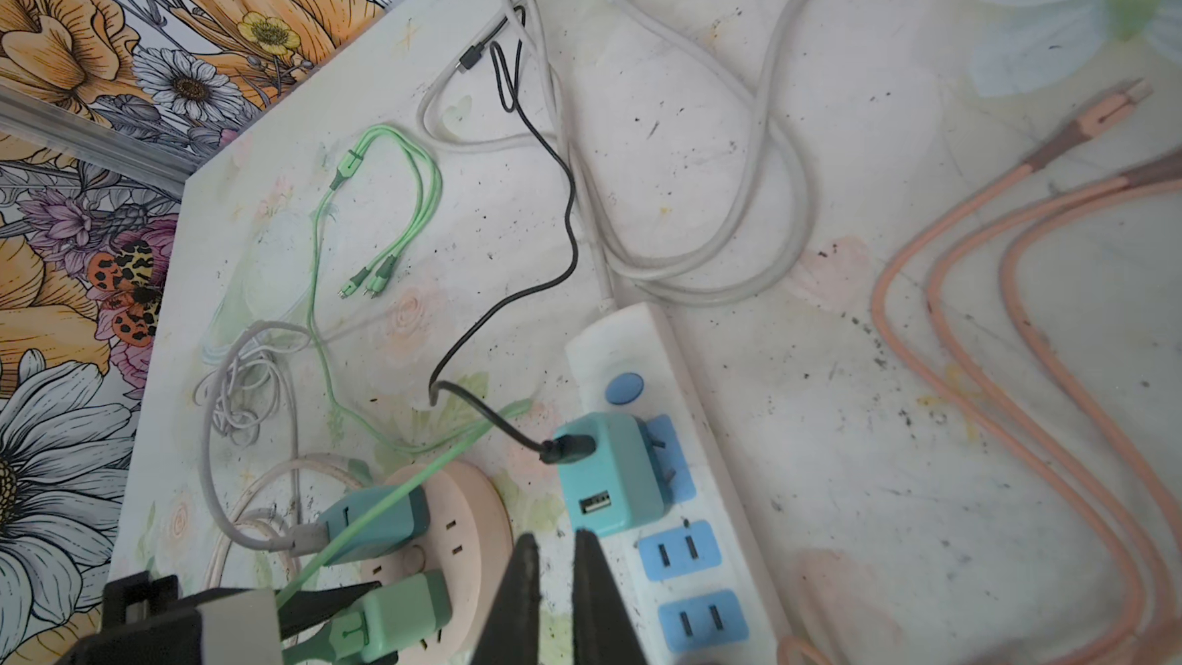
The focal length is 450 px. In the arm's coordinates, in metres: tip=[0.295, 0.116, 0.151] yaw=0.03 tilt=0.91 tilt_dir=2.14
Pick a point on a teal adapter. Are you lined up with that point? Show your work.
Teal adapter: at (613, 489)
Going straight down, the gripper lands at: (701, 495)
Offset right in the image ≈ -0.019 m
Offset up in the image ≈ 0.006 m
Image right, in the arm's axes = (cos(yaw), sin(yaw)) = (cos(0.03), sin(0.03)) = (1.000, 0.030)
Image up, in the arm's axes = (-sin(yaw), cos(yaw)) = (-0.030, 1.000)
Move = offset right * image right + offset up * image up = -0.019 * (1.000, 0.030) + 0.006 * (-0.030, 1.000) = (-0.019, 0.005) m
New position = tip + move = (0.295, 0.116) + (-0.019, 0.005) = (0.276, 0.121) m
Length of the move = sqrt((-0.019)^2 + 0.005^2) = 0.01965 m
Lined up (within 0.02 m)? 0.01965 < 0.02, so yes
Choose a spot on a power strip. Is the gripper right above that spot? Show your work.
Power strip: at (702, 603)
Going straight down, the gripper lands at: (701, 495)
Offset right in the image ≈ -0.003 m
Offset up in the image ≈ -0.038 m
Image right, in the arm's axes = (cos(yaw), sin(yaw)) = (cos(0.03), sin(0.03)) = (1.000, 0.030)
Image up, in the arm's axes = (-sin(yaw), cos(yaw)) = (-0.030, 1.000)
Move = offset right * image right + offset up * image up = -0.003 * (1.000, 0.030) + (-0.038) * (-0.030, 1.000) = (-0.002, -0.038) m
New position = tip + move = (0.295, 0.116) + (-0.002, -0.038) = (0.293, 0.078) m
Length of the move = sqrt((-0.002)^2 + (-0.038)^2) = 0.038 m
Lined up (within 0.02 m)? 0.038 >= 0.02, so no
